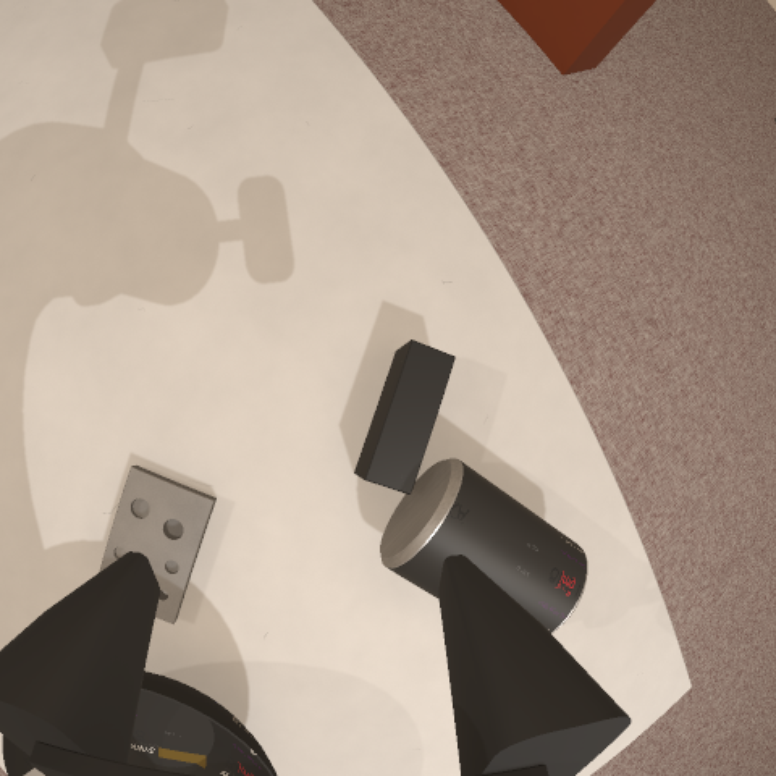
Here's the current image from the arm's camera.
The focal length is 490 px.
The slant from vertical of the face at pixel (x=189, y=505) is 90°.
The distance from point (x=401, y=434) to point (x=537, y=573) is 0.108 metres.
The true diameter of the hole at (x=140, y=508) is 0.013 metres.
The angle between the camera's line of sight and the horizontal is 77°.
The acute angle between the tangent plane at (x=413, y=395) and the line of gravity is 90°.
